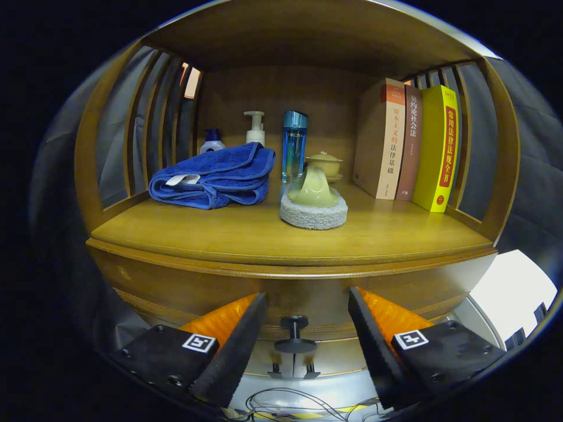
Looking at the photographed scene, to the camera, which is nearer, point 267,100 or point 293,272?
point 293,272

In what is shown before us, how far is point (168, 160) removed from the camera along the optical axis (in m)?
0.34

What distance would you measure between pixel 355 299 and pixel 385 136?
11.82 inches

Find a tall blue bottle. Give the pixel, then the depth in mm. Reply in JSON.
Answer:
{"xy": [294, 145], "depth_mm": 393}

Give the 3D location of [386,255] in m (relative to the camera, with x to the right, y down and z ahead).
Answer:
(0.089, 0.043, 0.143)

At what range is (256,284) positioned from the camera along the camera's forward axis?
0.13m

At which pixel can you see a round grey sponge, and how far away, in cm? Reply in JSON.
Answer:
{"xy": [314, 212], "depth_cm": 18.6}

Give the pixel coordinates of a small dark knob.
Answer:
[294, 335]

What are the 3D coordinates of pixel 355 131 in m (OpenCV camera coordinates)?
(0.181, -0.234, 0.422)

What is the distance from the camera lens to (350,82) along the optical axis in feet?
1.20

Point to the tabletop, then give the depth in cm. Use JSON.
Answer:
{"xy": [286, 234], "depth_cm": 18.1}

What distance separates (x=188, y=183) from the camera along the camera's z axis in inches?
9.28

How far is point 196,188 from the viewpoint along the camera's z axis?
9.28 inches

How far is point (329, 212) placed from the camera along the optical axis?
186 millimetres

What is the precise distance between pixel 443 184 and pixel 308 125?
33.7 cm

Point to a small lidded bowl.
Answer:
(324, 164)

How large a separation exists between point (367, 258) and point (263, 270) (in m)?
0.09

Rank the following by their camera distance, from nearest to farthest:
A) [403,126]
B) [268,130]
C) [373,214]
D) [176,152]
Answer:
[373,214]
[403,126]
[176,152]
[268,130]

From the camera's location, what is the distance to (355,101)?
1.278 ft

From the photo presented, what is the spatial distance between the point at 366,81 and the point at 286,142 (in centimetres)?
30.9

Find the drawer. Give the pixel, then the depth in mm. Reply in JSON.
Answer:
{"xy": [298, 296], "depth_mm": 134}

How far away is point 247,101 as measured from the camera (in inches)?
15.91

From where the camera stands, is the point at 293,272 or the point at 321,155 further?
the point at 321,155
